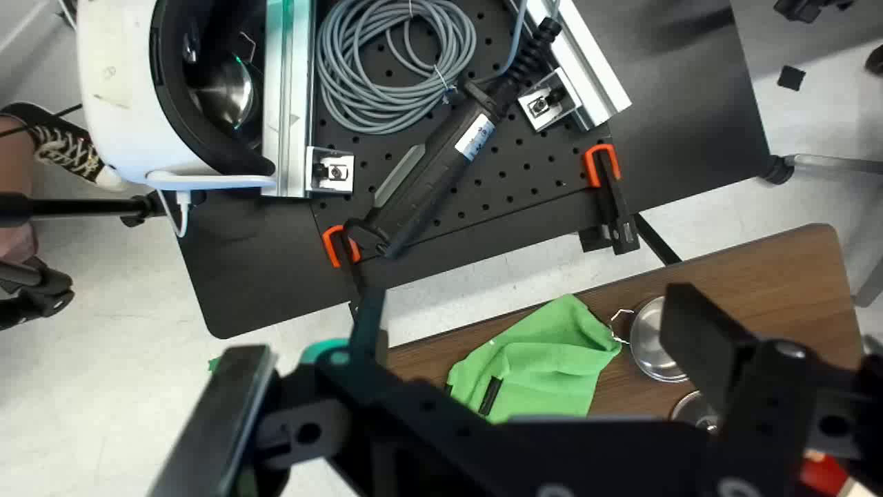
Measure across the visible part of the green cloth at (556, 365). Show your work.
Physical span ≈ 16.6 cm
Edges: (491, 406), (610, 331)
Span in pixels = √((610 − 491)² + (406 − 331)²) = 141 px
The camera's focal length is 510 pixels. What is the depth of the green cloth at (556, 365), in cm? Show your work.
Distance = focal length × physical span / span in pixels = 510 × 16.6 / 141 = 60.0 cm
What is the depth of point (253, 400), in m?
0.096
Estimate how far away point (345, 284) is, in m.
0.561
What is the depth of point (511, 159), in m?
0.544
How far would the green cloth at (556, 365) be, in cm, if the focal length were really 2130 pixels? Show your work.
Distance = focal length × physical span / span in pixels = 2130 × 16.6 / 141 = 250.8 cm
